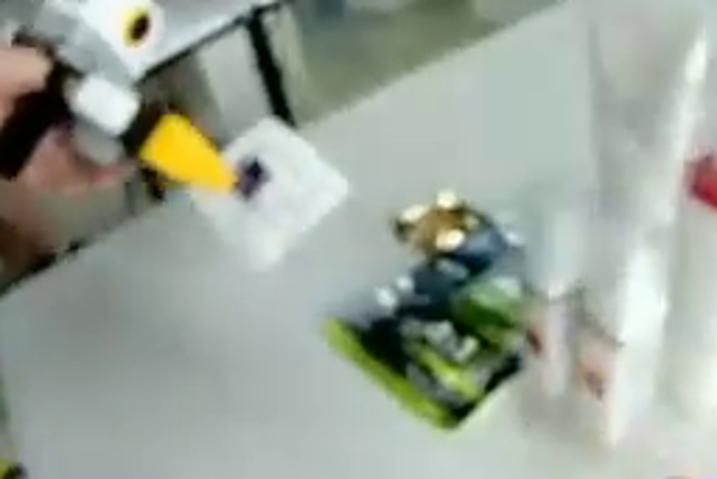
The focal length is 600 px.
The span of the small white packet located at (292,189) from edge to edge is 6.8 centimetres.
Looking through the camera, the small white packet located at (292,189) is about 30.6 centimetres away.
